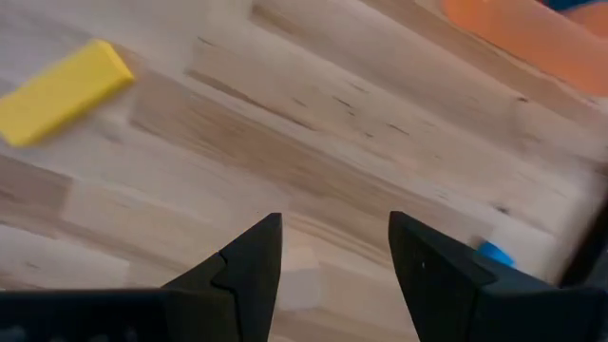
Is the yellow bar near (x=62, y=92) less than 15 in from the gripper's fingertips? yes
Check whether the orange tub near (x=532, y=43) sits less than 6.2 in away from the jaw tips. no
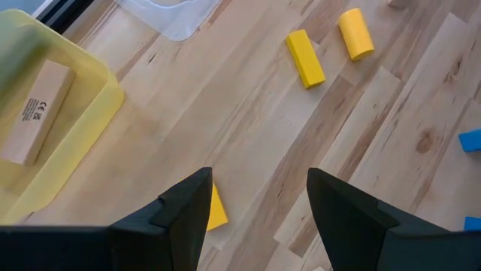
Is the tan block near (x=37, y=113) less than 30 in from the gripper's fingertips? yes
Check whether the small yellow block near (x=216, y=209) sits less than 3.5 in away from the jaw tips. no
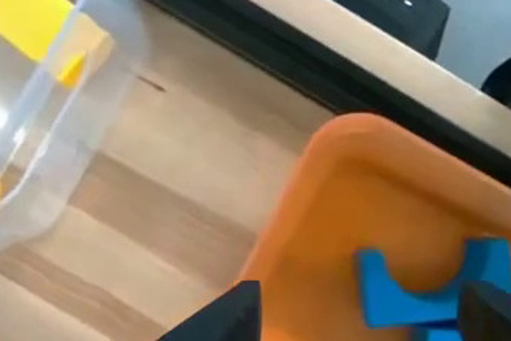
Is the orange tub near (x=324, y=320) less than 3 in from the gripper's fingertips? no
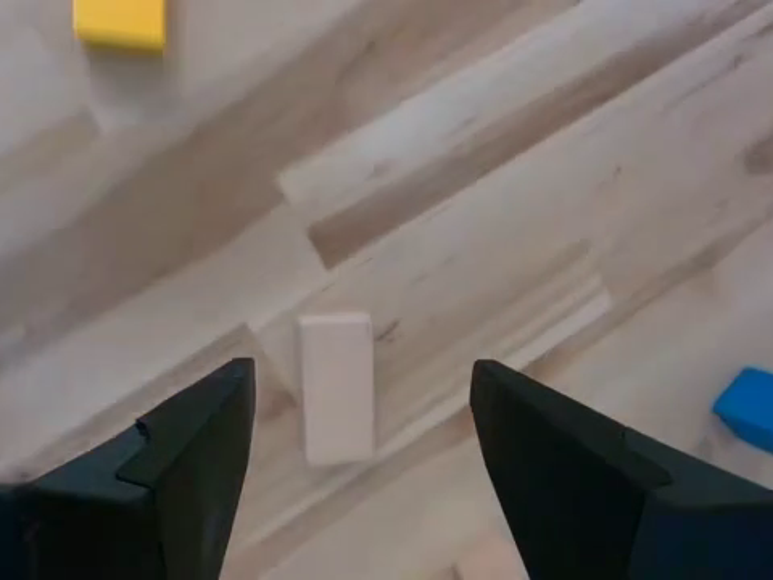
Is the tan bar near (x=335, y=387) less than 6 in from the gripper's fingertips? yes
